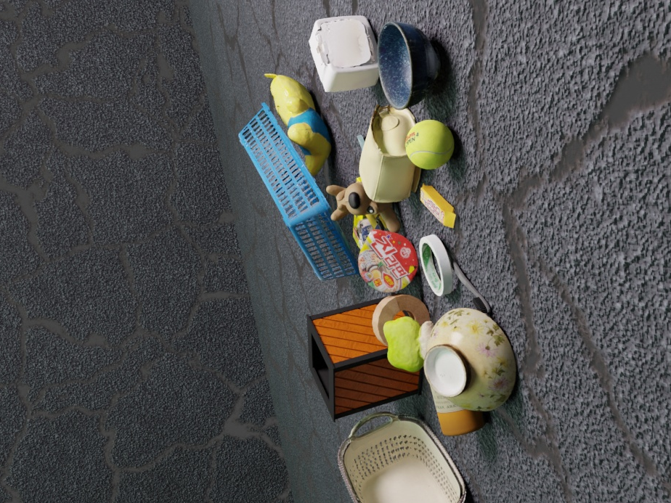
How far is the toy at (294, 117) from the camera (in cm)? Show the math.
Edge pixels: (266, 73), (317, 174)
Actual size across the line of sight ≈ 24.0 cm
Size in the image = √((317 - 266)² + (174 - 73)²) = 113 px
Focal length ≈ 670 px
Depth = focal length × actual size / size in the image = 670 × 24.0 / 113 = 142.3 cm
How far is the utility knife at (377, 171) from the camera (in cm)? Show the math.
Edge pixels: (370, 130), (383, 203)
Actual size across the line of sight ≈ 13.2 cm
Size in the image = √((383 - 370)² + (203 - 130)²) = 74 px
Depth = focal length × actual size / size in the image = 670 × 13.2 / 74 = 119.5 cm
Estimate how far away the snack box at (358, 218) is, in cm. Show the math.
Edge pixels: (361, 178), (356, 245)
Actual size across the line of sight ≈ 12.5 cm
Size in the image = √((361 - 356)² + (245 - 178)²) = 67 px
Depth = focal length × actual size / size in the image = 670 × 12.5 / 67 = 125.0 cm
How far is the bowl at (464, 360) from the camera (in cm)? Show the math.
Edge pixels: (470, 308), (470, 410)
Actual size across the line of sight ≈ 13.8 cm
Size in the image = 410 - 308 = 102 px
Depth = focal length × actual size / size in the image = 670 × 13.8 / 102 = 90.6 cm
